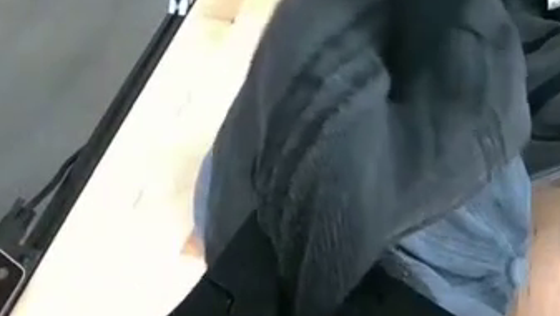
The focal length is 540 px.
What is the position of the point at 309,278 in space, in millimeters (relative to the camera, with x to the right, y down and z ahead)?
(4, 17, 78)

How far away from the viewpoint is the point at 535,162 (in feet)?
1.251

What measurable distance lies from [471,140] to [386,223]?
0.078ft

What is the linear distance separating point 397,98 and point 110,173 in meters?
0.391

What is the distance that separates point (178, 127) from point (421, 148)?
396mm

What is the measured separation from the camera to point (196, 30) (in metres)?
0.542

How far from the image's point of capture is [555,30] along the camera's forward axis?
0.471 m

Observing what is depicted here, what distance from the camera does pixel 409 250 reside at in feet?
1.115

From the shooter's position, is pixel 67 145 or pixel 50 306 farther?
pixel 67 145

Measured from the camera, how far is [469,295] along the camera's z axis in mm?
339

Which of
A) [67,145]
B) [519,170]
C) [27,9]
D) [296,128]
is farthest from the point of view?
[27,9]

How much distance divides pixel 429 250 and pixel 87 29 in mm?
1838

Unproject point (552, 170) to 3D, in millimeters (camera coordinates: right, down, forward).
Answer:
(176, 8, 364)

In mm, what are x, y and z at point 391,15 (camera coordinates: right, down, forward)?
(20, -26, 99)

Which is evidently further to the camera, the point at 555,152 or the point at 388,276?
the point at 555,152

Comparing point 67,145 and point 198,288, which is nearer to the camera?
point 198,288

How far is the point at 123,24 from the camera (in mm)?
1909

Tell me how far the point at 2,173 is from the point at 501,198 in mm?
1555

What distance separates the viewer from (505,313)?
1.105ft

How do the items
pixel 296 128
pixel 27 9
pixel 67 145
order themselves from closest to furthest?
pixel 296 128 → pixel 67 145 → pixel 27 9

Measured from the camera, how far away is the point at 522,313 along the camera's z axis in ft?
1.197

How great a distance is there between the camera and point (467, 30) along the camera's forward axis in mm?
101

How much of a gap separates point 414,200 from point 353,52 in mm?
28
